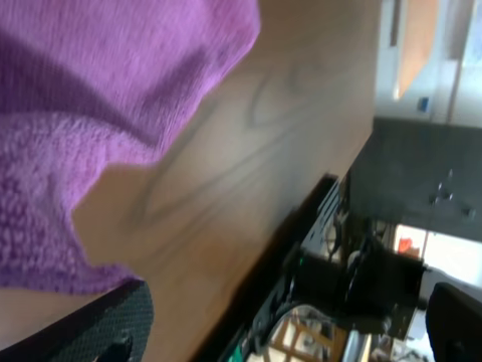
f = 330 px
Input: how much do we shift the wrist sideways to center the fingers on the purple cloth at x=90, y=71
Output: Left 3.7 inches.
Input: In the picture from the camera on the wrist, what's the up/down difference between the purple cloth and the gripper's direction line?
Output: Up 2.0 inches.
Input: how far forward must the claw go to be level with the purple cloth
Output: 3.6 inches.
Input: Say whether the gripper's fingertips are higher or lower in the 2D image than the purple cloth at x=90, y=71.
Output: Lower.
